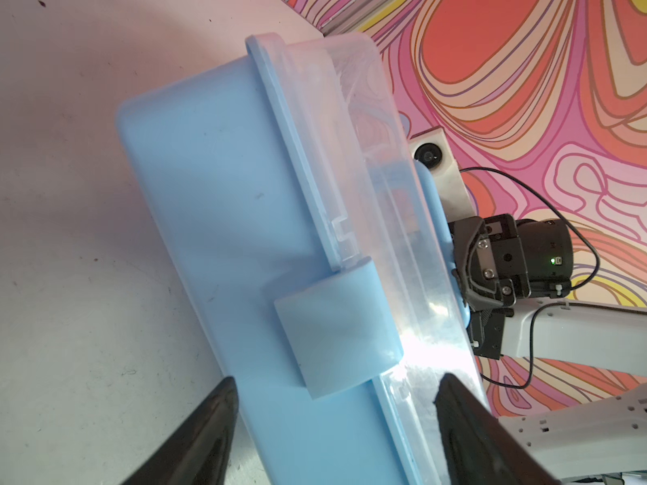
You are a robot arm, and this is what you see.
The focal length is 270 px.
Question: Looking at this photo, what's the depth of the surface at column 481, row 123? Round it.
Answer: Roughly 55 cm.

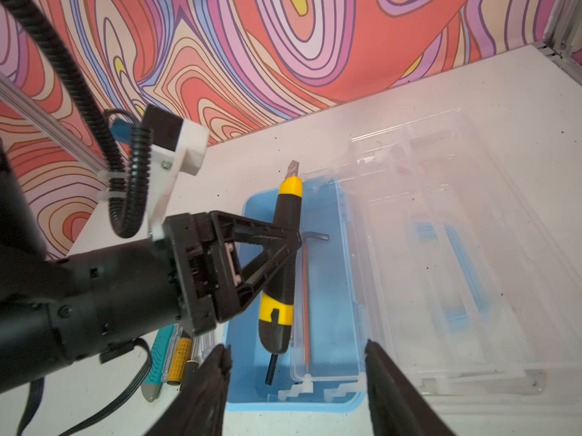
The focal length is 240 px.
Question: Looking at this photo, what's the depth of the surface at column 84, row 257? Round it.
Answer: Roughly 14 cm.

